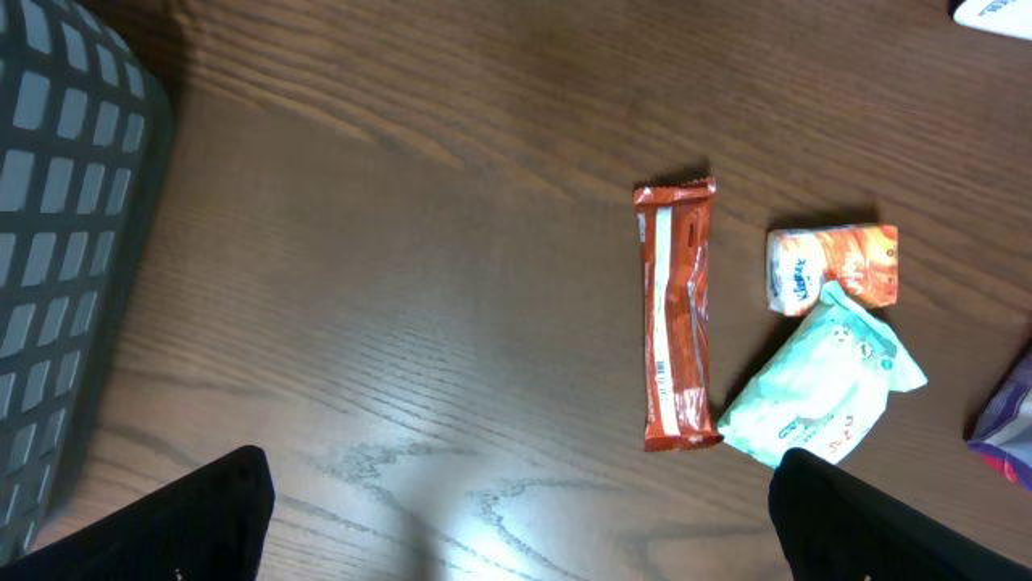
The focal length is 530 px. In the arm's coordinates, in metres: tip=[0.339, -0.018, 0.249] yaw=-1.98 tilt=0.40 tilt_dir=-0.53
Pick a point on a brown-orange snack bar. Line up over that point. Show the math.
Brown-orange snack bar: at (674, 208)
Spot straight below the gripper: (497, 317)
Error right in the picture ≈ 0.112 m
Error up in the picture ≈ 0.073 m
Picture right, in the arm's axes = (cos(yaw), sin(yaw)) = (cos(-1.98), sin(-1.98)) = (-0.398, -0.917)
Picture up, in the arm's axes = (-sin(yaw), cos(yaw)) = (0.917, -0.398)
Move = error right × picture right + error up × picture up = 0.112 × (-0.398, -0.917) + 0.073 × (0.917, -0.398) = (0.022, -0.132) m
Target = tip + move = (0.339, -0.018) + (0.022, -0.132) = (0.361, -0.150) m
Distance to move = √(0.022² + (-0.132)²) = 0.134 m
Lined up before moving (within 0.02 m)? 0.134 ≥ 0.02, so no
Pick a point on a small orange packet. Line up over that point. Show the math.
Small orange packet: at (847, 255)
Spot straight below the gripper: (497, 317)
Error right in the picture ≈ 0.218 m
Error up in the picture ≈ 0.043 m
Picture right, in the arm's axes = (cos(yaw), sin(yaw)) = (cos(-1.98), sin(-1.98)) = (-0.398, -0.917)
Picture up, in the arm's axes = (-sin(yaw), cos(yaw)) = (0.917, -0.398)
Move = error right × picture right + error up × picture up = 0.218 × (-0.398, -0.917) + 0.043 × (0.917, -0.398) = (-0.047, -0.217) m
Target = tip + move = (0.339, -0.018) + (-0.047, -0.217) = (0.292, -0.235) m
Distance to move = √((-0.047)² + (-0.217)²) = 0.222 m
Lined up before moving (within 0.02 m)? 0.222 ≥ 0.02, so no
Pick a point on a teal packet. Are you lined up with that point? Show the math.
Teal packet: at (808, 405)
Spot straight below the gripper: (497, 317)
Error right in the picture ≈ 0.194 m
Error up in the picture ≈ -0.051 m
Picture right, in the arm's axes = (cos(yaw), sin(yaw)) = (cos(-1.98), sin(-1.98)) = (-0.398, -0.917)
Picture up, in the arm's axes = (-sin(yaw), cos(yaw)) = (0.917, -0.398)
Move = error right × picture right + error up × picture up = 0.194 × (-0.398, -0.917) + (-0.051) × (0.917, -0.398) = (-0.124, -0.158) m
Target = tip + move = (0.339, -0.018) + (-0.124, -0.158) = (0.215, -0.176) m
Distance to move = √((-0.124)² + (-0.158)²) = 0.201 m
Lined up (within 0.02 m)? 0.201 ≥ 0.02, so no
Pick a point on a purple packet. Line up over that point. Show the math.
Purple packet: at (1002, 441)
Spot straight below the gripper: (497, 317)
Error right in the picture ≈ 0.335 m
Error up in the picture ≈ -0.079 m
Picture right, in the arm's axes = (cos(yaw), sin(yaw)) = (cos(-1.98), sin(-1.98)) = (-0.398, -0.917)
Picture up, in the arm's axes = (-sin(yaw), cos(yaw)) = (0.917, -0.398)
Move = error right × picture right + error up × picture up = 0.335 × (-0.398, -0.917) + (-0.079) × (0.917, -0.398) = (-0.206, -0.276) m
Target = tip + move = (0.339, -0.018) + (-0.206, -0.276) = (0.133, -0.294) m
Distance to move = √((-0.206)² + (-0.276)²) = 0.344 m
Lined up before moving (within 0.02 m)? 0.344 ≥ 0.02, so no
